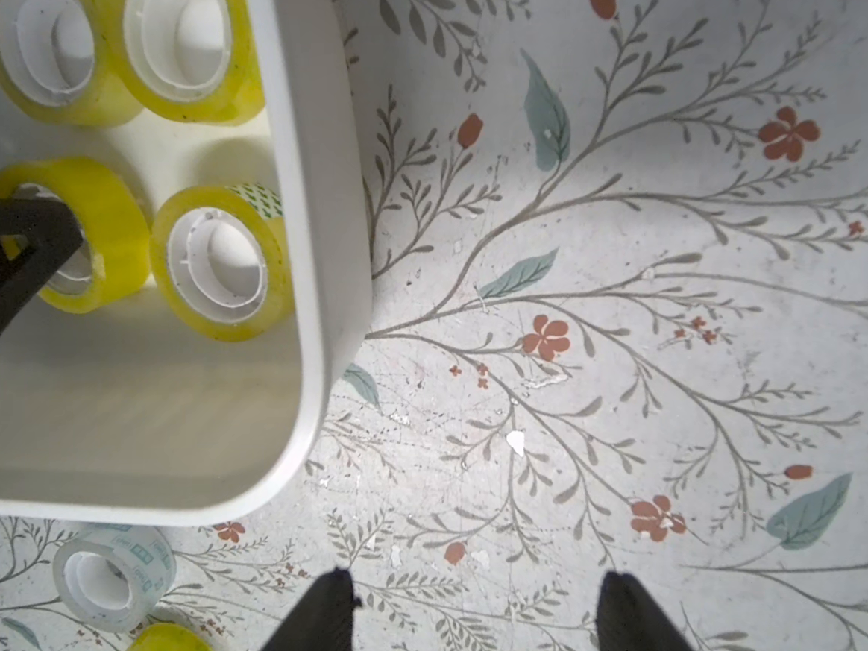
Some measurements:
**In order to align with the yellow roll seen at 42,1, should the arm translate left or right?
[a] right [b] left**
[b] left

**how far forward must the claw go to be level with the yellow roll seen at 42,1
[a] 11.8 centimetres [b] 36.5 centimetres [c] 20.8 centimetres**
[a] 11.8 centimetres

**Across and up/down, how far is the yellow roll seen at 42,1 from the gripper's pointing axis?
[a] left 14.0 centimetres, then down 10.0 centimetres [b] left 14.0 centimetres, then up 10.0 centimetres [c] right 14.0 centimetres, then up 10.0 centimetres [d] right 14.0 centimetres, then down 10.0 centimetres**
[b] left 14.0 centimetres, then up 10.0 centimetres

